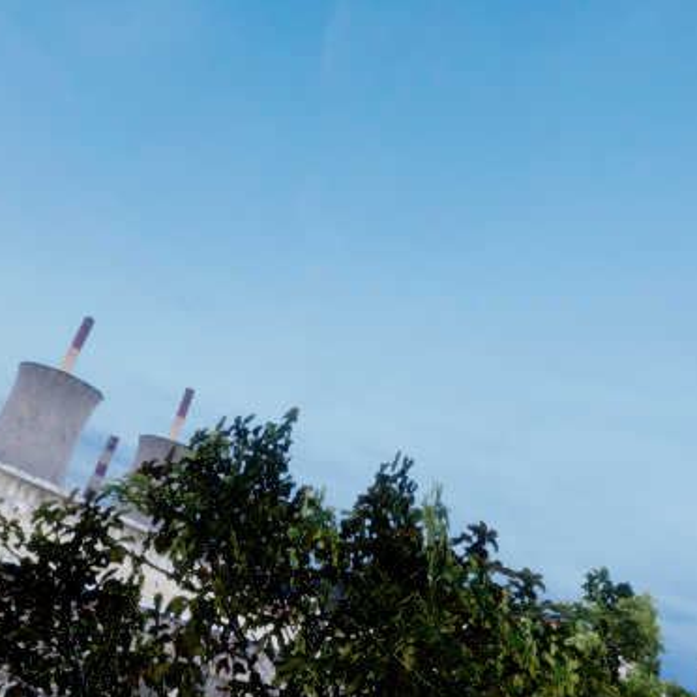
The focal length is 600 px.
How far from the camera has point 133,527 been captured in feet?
125

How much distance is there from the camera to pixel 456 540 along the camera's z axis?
6721 mm

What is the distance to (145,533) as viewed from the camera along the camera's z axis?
3883 centimetres

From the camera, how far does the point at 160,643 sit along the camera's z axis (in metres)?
5.75

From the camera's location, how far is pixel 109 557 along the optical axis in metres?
5.61

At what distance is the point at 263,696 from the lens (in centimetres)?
525

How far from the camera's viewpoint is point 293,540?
5539mm

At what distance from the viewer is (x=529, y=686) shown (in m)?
5.45

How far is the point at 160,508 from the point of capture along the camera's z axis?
6.57 metres
